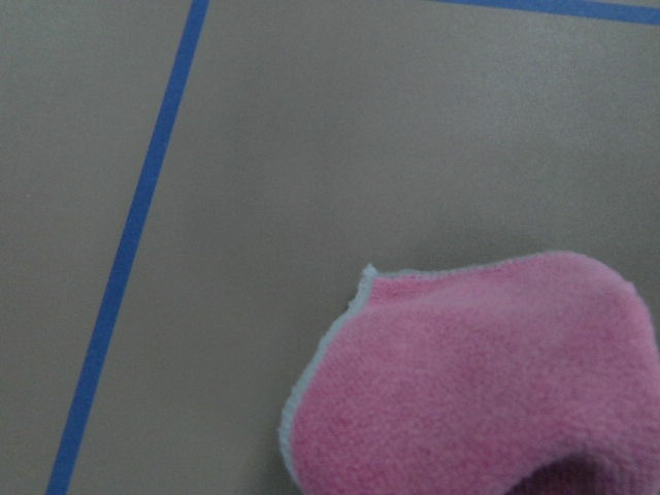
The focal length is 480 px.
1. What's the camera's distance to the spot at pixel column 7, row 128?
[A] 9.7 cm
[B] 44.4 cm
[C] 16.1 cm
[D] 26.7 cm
D
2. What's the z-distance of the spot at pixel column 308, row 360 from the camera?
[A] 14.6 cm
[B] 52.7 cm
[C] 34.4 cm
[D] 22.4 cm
D
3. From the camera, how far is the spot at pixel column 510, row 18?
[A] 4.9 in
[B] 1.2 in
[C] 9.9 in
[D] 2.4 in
C
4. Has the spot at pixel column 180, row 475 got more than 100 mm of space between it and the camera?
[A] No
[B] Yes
B
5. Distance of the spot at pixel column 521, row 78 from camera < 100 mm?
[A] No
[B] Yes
A
